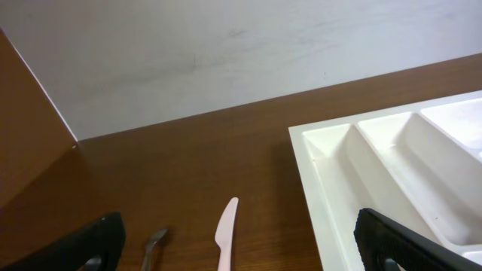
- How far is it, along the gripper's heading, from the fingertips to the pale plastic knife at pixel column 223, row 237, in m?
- 0.137 metres
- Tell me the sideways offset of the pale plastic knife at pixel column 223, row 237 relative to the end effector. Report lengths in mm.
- 22 millimetres left
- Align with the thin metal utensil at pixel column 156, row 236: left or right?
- Left
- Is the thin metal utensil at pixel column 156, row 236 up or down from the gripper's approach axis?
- Down
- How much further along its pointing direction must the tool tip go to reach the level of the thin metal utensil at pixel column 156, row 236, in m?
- 0.150 metres
